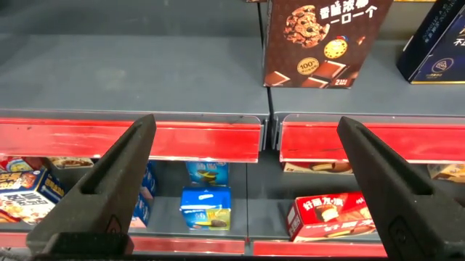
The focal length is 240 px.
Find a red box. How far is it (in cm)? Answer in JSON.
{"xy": [327, 217], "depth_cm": 44.8}
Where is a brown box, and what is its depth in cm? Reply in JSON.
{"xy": [322, 33], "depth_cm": 20.7}
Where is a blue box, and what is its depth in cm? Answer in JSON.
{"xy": [205, 201], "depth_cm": 45.1}
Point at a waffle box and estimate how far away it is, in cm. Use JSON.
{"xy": [31, 188], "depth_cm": 42.4}
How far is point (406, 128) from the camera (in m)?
0.227
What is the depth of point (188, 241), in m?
0.488
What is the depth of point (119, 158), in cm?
8.8
